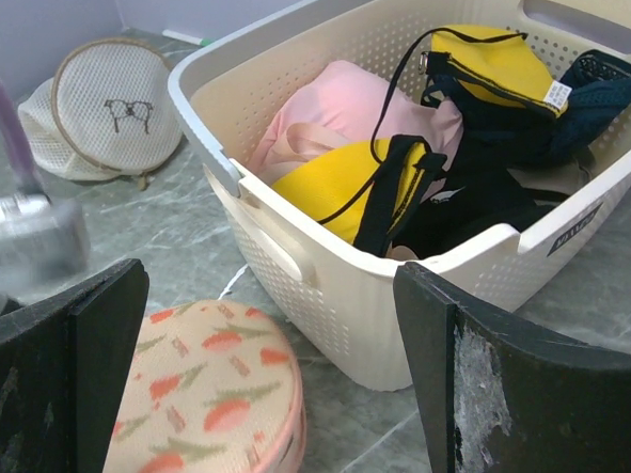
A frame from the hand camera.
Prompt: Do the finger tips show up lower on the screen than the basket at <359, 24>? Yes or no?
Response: Yes.

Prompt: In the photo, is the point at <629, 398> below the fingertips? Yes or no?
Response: Yes.

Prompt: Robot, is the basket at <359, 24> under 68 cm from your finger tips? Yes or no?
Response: Yes.

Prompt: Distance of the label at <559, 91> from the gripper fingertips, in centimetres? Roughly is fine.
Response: 33

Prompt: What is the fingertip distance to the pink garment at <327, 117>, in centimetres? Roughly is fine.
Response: 27

